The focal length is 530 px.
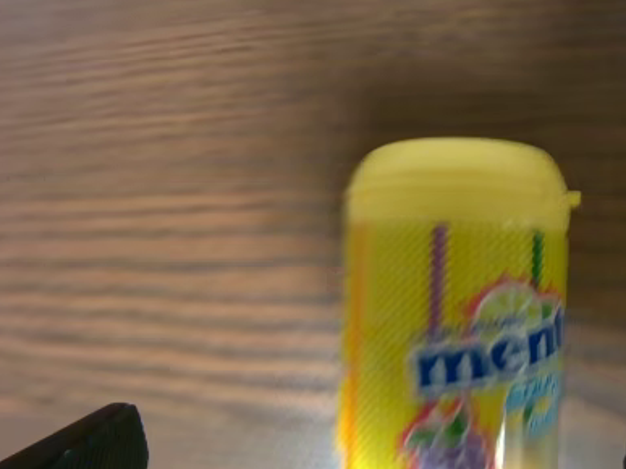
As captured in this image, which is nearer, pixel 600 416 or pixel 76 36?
pixel 600 416

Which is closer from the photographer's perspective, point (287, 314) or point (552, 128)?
point (552, 128)

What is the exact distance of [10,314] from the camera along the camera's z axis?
218 millimetres

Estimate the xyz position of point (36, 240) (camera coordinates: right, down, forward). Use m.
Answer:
(-0.105, 0.002, 0.216)

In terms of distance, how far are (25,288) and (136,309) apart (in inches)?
1.95

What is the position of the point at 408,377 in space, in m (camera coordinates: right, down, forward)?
(0.021, 0.031, 0.110)

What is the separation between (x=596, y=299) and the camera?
0.150 meters

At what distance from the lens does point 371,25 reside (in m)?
0.179

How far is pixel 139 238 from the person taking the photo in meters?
0.202

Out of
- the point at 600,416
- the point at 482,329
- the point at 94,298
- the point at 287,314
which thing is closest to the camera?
the point at 482,329

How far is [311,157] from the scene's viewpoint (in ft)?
0.598

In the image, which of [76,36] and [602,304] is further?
[76,36]

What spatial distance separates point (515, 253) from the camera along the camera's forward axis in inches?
4.26

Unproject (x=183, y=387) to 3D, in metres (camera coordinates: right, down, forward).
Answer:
(-0.045, 0.055, 0.193)

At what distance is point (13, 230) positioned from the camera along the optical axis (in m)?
0.220

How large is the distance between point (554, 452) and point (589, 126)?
9.7cm

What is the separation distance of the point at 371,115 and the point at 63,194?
12.2 cm

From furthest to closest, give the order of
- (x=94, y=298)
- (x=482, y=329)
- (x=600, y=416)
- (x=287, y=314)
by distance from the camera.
(x=94, y=298) → (x=287, y=314) → (x=600, y=416) → (x=482, y=329)

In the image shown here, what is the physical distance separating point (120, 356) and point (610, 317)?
6.68 inches

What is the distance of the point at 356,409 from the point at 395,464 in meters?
0.015

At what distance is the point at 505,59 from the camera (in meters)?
0.163

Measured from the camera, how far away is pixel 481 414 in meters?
0.106
